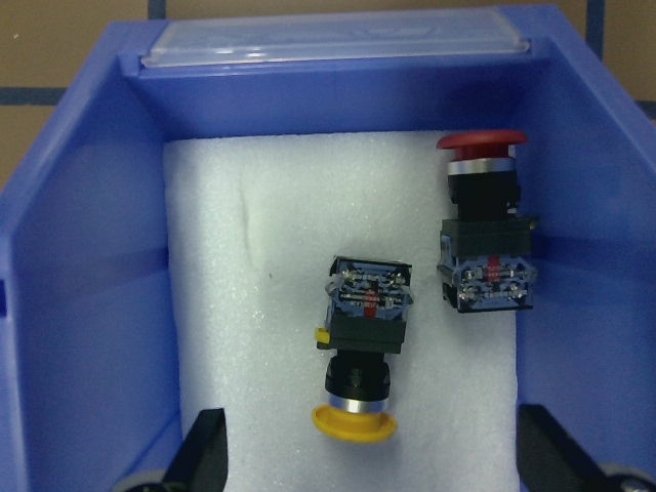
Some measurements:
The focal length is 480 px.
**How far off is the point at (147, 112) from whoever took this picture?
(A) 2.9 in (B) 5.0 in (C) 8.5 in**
(C) 8.5 in

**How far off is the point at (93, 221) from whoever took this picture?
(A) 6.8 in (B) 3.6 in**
(A) 6.8 in

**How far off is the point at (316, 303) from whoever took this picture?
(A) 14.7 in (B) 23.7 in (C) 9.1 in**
(C) 9.1 in

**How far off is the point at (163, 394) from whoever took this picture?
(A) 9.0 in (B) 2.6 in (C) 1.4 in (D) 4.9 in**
(A) 9.0 in

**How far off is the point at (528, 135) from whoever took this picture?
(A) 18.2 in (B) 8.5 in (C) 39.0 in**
(B) 8.5 in

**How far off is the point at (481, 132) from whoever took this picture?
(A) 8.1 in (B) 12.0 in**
(A) 8.1 in

